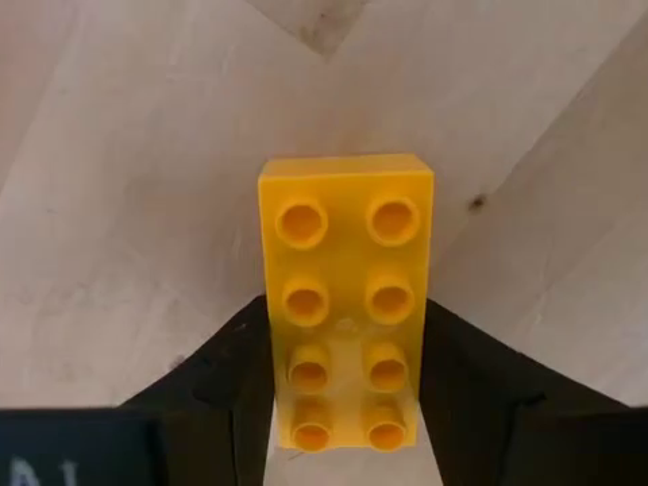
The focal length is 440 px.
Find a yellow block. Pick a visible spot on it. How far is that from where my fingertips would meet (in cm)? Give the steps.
Where the fingertips would meet: pixel (339, 324), depth ≈ 11.0 cm
Yellow block: pixel (344, 293), depth ≈ 8.1 cm
Forward = object depth − fingertip depth = 8.1 − 11.0 = -2.9 cm
Right of the fingertips ≈ -0.2 cm
Down from the fingertips ≈ -1.1 cm
Straight-line distance = √(forward² + right² + down²) = √((-2.9)² + (-0.2)² + (-1.1)²) = 3.1 cm
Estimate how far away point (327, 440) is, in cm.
9.1
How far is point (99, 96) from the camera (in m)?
0.084
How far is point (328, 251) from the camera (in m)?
0.078
